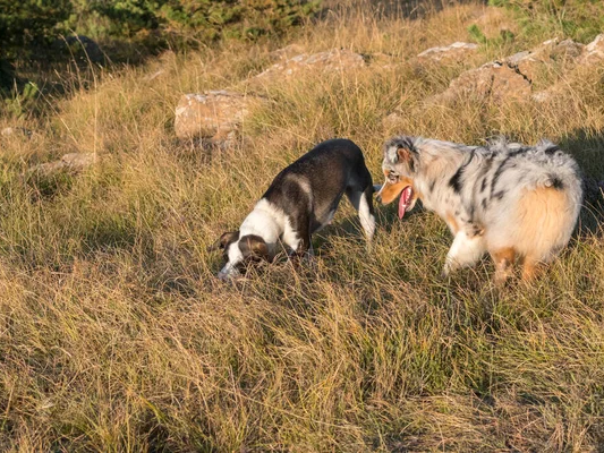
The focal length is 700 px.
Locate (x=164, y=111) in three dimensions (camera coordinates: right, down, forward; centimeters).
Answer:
(-190, -159, 969)

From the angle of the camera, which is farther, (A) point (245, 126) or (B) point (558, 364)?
(A) point (245, 126)

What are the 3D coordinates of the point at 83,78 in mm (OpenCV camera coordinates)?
(-3625, -2451, 11585)

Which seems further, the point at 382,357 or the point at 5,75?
the point at 5,75

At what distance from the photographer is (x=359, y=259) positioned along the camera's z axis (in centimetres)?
512

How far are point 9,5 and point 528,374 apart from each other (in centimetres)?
966

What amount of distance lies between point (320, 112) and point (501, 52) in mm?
2772

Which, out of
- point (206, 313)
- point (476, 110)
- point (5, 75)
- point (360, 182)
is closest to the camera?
point (206, 313)

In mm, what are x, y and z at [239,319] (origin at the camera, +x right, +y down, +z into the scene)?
(-375, 562, 4212)

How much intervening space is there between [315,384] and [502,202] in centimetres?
172

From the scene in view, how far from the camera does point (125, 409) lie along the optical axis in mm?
3664

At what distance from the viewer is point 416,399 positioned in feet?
12.1

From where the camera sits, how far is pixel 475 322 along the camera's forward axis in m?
4.31

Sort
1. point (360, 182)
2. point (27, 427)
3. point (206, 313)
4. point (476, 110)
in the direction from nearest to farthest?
point (27, 427), point (206, 313), point (360, 182), point (476, 110)

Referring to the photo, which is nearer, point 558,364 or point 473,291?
point 558,364

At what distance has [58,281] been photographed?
486 centimetres

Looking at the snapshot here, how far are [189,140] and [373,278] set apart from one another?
4.32m

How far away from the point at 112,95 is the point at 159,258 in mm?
5371

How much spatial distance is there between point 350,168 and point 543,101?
2.52 metres

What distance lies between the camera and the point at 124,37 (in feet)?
41.8

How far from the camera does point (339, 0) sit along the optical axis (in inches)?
623

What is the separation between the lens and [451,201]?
15.9 feet

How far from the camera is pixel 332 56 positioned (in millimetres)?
9488
